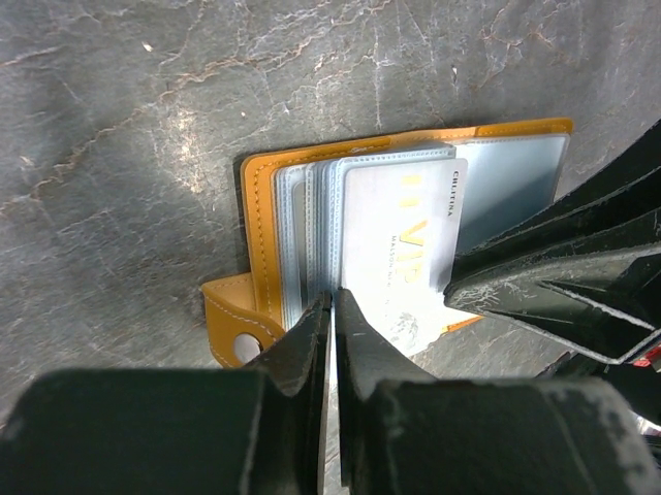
The plastic sleeves at pixel (300, 237) — left of the gripper or not? Reply YES or NO. -> YES.
Along the tool's pointing axis, how far past the tip is the plastic sleeves at pixel (300, 237)? Spell it out. -> One centimetre.
